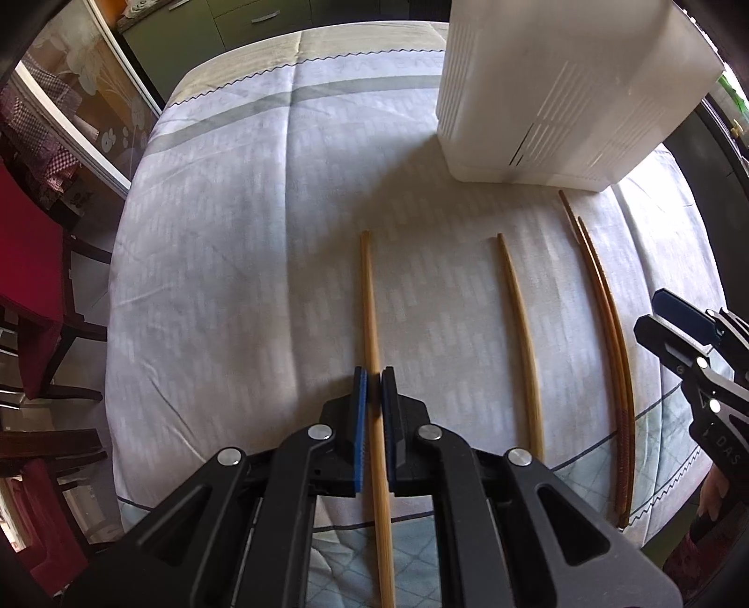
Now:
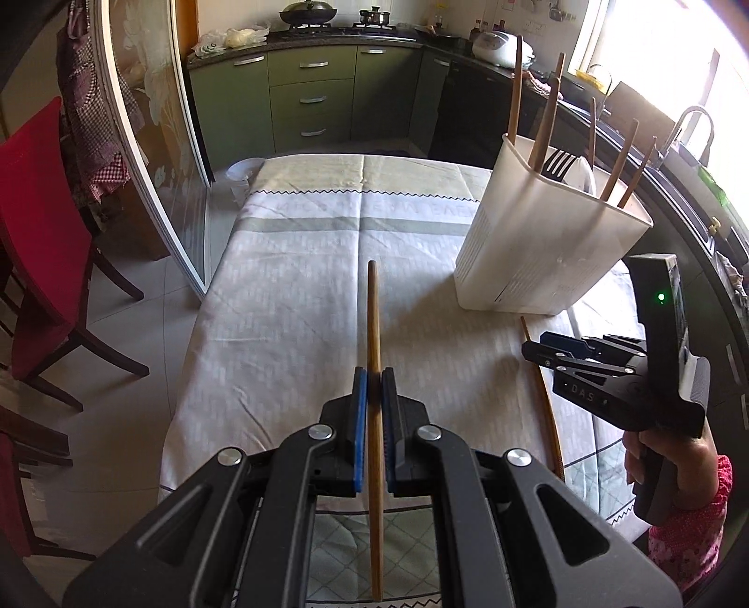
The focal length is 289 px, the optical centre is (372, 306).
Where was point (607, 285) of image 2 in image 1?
[652, 164]
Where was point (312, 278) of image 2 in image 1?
[222, 181]
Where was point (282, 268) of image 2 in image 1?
[188, 182]
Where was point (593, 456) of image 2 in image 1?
[658, 405]
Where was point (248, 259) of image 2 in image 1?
[152, 186]
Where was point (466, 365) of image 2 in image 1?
[475, 273]
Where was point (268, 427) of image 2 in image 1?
[184, 414]
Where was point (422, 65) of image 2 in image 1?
out of view
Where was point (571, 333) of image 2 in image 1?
[623, 220]
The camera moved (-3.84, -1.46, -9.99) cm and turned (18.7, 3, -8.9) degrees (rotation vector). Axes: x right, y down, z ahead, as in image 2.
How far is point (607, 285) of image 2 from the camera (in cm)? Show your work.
Same point in image 1: (652, 164)
Lens distortion: too large to triangulate
Depth ≈ 31.4 cm
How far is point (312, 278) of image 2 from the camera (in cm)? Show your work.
Same point in image 1: (222, 181)
Lens distortion: too large to triangulate
Depth ≈ 27.1 cm
